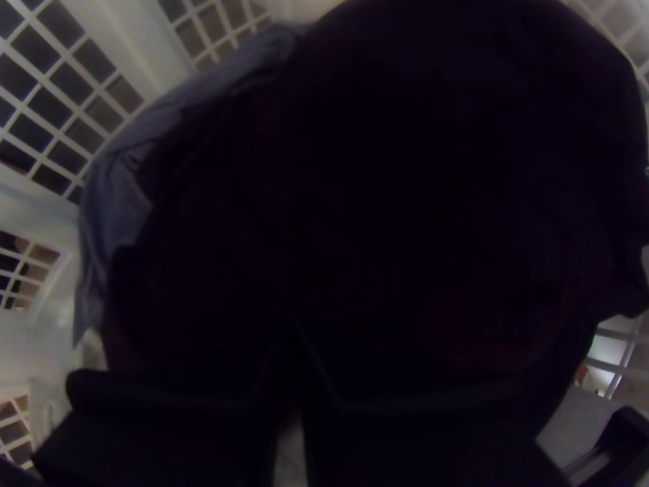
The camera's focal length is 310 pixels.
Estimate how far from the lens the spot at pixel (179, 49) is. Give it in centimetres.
17.8 cm.
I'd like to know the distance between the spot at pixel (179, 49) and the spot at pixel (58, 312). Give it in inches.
10.5 in.
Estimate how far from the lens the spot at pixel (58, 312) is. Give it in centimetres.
21.5 cm.
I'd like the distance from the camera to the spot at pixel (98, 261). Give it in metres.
0.204 m.
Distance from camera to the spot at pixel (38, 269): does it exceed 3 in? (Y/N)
Y.
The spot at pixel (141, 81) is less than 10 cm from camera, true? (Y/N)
N.
